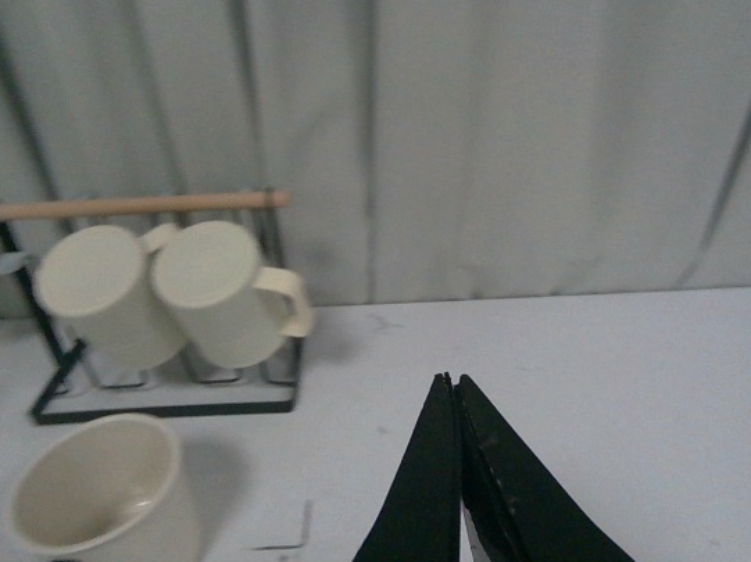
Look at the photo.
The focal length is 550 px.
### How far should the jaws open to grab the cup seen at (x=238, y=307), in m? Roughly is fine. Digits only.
0.08

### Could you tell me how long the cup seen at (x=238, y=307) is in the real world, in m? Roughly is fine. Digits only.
0.12

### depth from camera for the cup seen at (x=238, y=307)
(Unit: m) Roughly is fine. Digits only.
0.38

